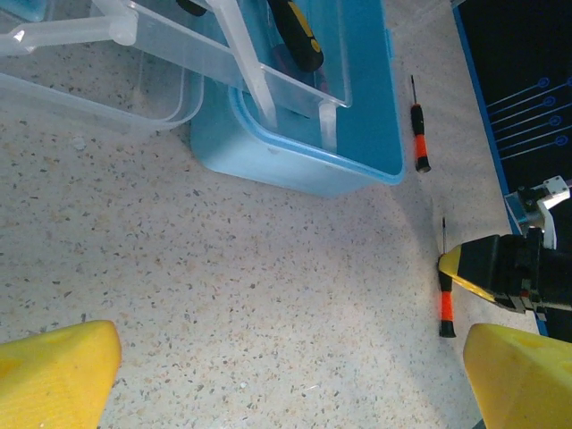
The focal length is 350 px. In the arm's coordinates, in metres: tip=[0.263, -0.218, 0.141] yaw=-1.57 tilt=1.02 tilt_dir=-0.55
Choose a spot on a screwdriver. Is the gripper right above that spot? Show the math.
Screwdriver: at (422, 161)
Where the gripper would land: (135, 337)
Gap right in the image ≈ 0.305 m
Gap up in the image ≈ 0.205 m
Image right, in the arm's axes = (cos(yaw), sin(yaw)) = (cos(-1.57), sin(-1.57)) = (0.001, -1.000)
Image up, in the arm's axes = (-sin(yaw), cos(yaw)) = (1.000, 0.001)
Move = gap right × image right + gap up × image up = 0.305 × (0.001, -1.000) + 0.205 × (1.000, 0.001) = (0.205, -0.305) m
New position = tip + move = (0.263, -0.218) + (0.205, -0.305) = (0.468, -0.523) m
Length of the move = √(0.205² + (-0.305)²) = 0.367 m
Lined up (within 0.02 m)? 0.367 ≥ 0.02, so no
